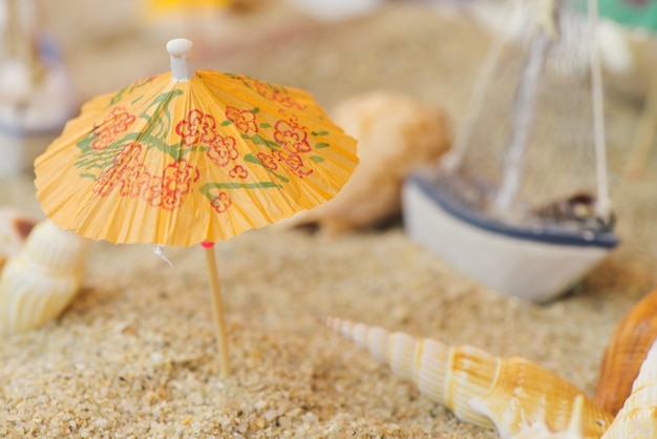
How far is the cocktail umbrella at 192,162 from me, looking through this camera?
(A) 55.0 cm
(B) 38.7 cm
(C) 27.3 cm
C
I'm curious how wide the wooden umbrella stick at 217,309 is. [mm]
3 mm
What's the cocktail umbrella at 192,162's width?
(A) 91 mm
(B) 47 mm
A
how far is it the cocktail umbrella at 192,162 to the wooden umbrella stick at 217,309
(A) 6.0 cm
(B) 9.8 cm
A
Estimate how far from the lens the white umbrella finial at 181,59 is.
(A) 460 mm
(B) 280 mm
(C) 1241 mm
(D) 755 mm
B
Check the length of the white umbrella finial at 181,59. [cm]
1.1 cm
